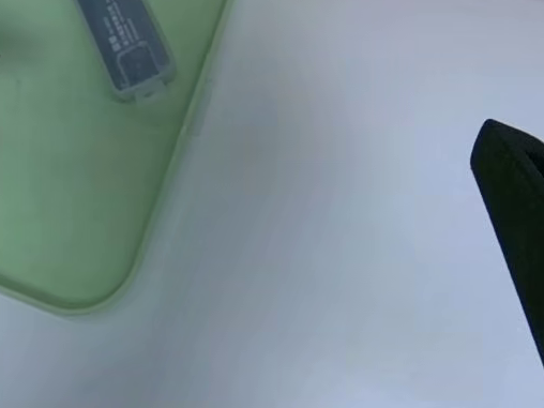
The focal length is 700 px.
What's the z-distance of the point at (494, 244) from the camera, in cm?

Along the camera's viewing axis, the point at (494, 244) is 35.2 centimeters out.

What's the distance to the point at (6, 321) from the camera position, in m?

The point at (6, 321) lies at roughly 0.349 meters from the camera.

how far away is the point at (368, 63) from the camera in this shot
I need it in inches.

The z-distance from the camera to the point at (368, 63) is 14.5 inches.

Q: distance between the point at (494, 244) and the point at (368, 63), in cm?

distance from the point at (494, 244) to the point at (368, 63) is roughly 10.7 centimeters

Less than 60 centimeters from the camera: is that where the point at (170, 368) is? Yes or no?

Yes

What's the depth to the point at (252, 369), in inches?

From the viewpoint of this photo, the point at (252, 369) is 13.5 inches away.

